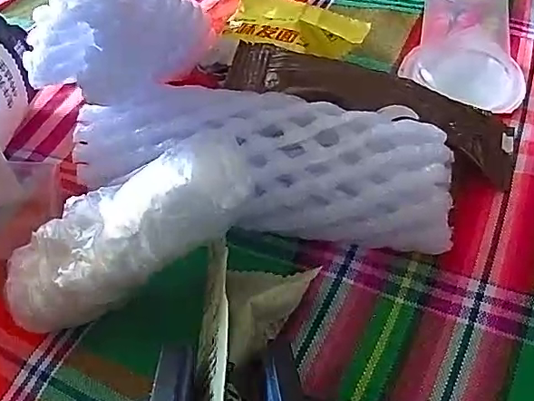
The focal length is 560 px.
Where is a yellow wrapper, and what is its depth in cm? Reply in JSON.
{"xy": [297, 28], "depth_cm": 18.1}
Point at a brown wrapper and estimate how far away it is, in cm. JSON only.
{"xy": [472, 133], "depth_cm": 15.4}
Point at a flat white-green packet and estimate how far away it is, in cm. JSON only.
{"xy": [220, 382], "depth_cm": 10.5}
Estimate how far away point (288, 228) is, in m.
0.140
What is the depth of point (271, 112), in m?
0.144
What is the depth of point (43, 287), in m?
0.136
